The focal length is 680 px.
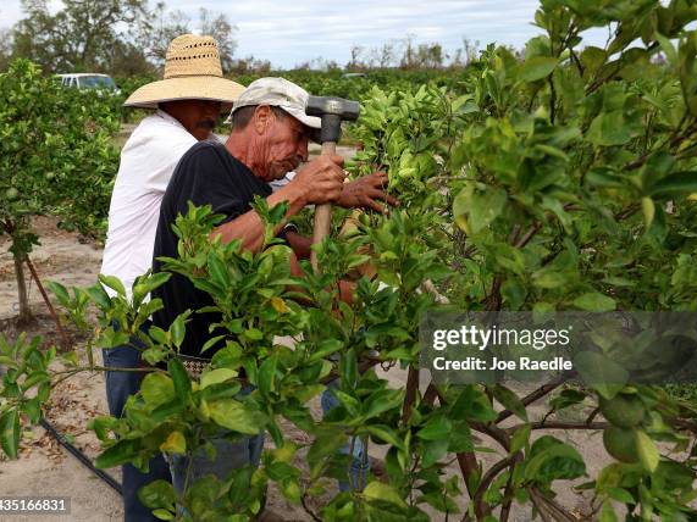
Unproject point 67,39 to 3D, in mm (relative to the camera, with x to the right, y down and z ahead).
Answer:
(-19037, -15023, 46211)

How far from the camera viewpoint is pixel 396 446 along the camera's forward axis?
1.19 metres

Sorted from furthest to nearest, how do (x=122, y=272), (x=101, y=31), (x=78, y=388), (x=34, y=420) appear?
(x=101, y=31) → (x=78, y=388) → (x=122, y=272) → (x=34, y=420)

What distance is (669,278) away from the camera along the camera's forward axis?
53.4 inches

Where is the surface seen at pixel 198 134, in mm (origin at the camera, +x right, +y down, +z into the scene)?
(-636, -535, 2886)

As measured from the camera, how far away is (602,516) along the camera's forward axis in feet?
3.65

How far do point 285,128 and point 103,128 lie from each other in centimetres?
351

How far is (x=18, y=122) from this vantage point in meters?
4.87

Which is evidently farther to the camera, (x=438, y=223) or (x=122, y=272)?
(x=122, y=272)

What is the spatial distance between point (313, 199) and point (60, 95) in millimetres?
4146

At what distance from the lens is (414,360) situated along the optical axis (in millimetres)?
1277

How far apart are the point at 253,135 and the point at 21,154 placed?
11.1 ft

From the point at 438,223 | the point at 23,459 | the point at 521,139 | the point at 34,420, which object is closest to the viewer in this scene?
the point at 521,139

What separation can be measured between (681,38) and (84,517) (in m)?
3.22

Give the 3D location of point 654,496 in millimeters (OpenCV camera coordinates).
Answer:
(515, 397, 1140)

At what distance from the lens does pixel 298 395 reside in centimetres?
117

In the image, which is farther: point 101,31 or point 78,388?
point 101,31

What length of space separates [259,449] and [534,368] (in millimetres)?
1537

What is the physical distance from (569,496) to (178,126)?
2.58 m

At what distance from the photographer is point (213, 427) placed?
116 cm

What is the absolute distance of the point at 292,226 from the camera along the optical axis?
233 cm

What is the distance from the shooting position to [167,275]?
1.41 metres

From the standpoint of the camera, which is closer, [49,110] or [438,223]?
[438,223]
